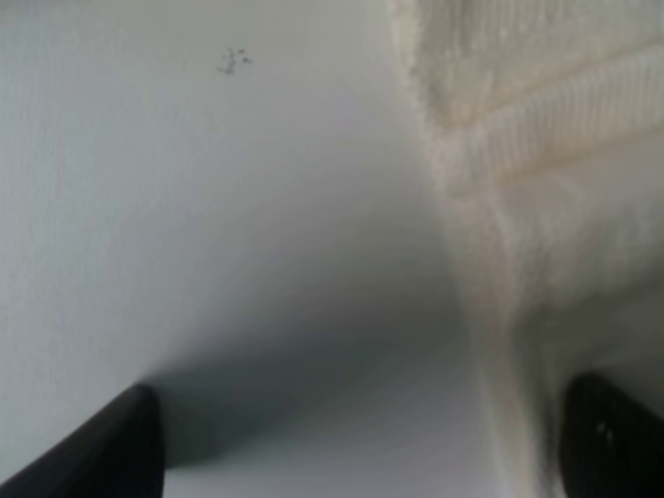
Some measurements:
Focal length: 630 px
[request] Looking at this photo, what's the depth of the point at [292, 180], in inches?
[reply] 4.3
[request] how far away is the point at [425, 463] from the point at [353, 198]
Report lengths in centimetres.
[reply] 5.5
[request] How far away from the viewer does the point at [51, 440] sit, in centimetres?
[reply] 12.1
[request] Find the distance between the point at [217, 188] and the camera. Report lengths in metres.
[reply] 0.109
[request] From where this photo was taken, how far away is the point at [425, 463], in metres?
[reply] 0.125
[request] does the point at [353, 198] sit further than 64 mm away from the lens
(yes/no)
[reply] Yes
